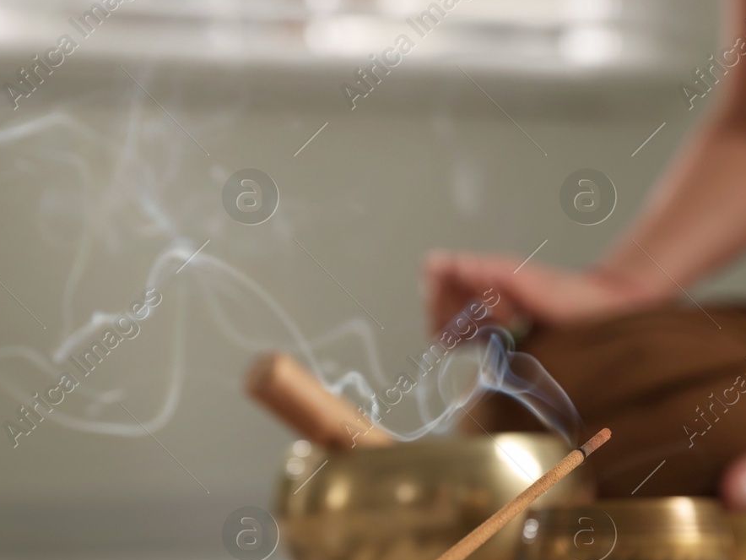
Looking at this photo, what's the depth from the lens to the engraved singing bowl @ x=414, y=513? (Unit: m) By my estimate, the engraved singing bowl @ x=414, y=513 is 0.880 meters from the camera.
